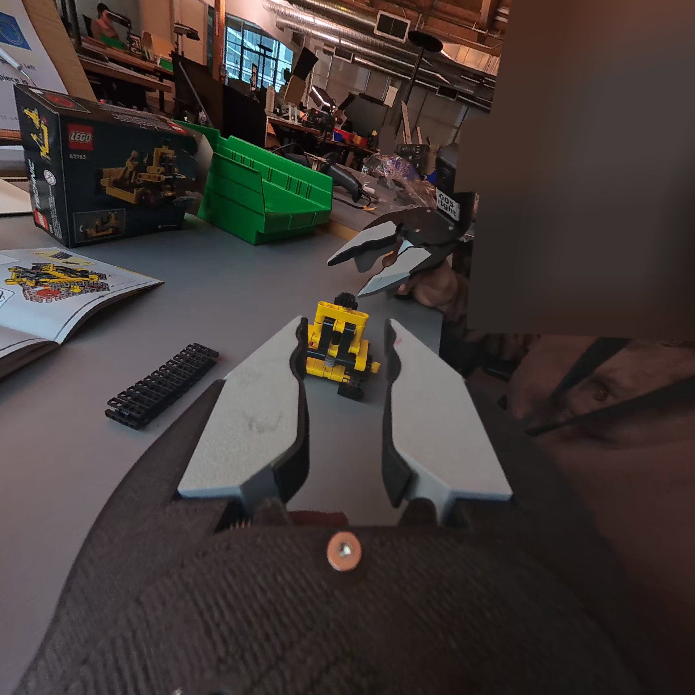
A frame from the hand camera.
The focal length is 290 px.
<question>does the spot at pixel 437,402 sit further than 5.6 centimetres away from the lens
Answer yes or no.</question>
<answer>yes</answer>
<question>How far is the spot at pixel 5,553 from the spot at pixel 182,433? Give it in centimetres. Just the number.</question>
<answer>12.3</answer>
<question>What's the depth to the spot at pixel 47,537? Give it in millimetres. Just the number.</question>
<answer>126</answer>
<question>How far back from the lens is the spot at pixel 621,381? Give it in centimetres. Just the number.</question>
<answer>23.7</answer>
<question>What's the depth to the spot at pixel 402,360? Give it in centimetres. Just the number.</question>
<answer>10.1</answer>
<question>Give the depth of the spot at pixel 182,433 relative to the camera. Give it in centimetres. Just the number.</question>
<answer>7.5</answer>
